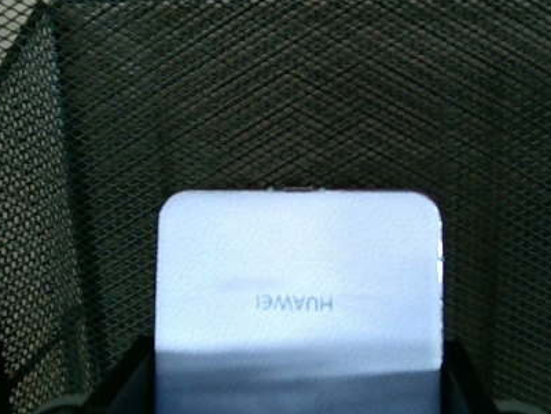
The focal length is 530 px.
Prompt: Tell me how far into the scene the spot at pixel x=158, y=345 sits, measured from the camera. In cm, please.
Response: Looks like 14.6 cm.

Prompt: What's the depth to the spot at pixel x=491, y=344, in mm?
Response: Estimated at 236 mm.

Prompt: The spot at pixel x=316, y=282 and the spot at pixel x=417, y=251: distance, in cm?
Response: About 2.7 cm apart.

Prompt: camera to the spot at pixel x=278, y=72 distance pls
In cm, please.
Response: The depth is 21.6 cm.

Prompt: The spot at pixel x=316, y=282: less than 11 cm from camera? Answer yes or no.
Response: No.

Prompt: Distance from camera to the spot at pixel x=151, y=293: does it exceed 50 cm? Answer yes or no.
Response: No.

